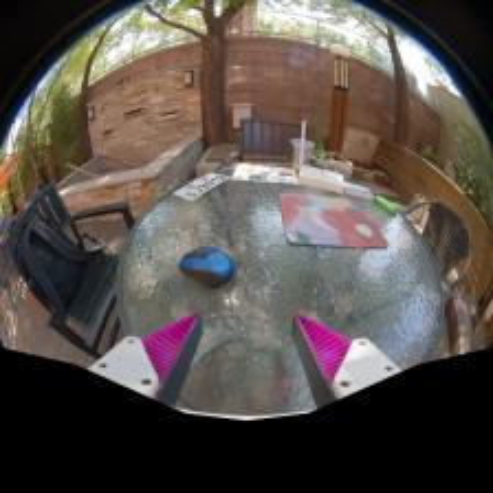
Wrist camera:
What is the direct line distance between the round grey stone table at (265, 298) and the blue computer mouse at (207, 267)?
A: 1.8 inches B: 3.8 inches C: 8.1 inches D: 17.4 inches
B: 3.8 inches
Give me the depth of the blue computer mouse at (207, 267).
A: 25.1 inches B: 11.1 inches C: 16.7 inches D: 37.7 inches
B: 11.1 inches
Before I do anything, I need to know how wide the blue computer mouse at (207, 267) is.
A: 1.0 inches B: 2.1 inches C: 0.5 inches D: 0.2 inches
B: 2.1 inches
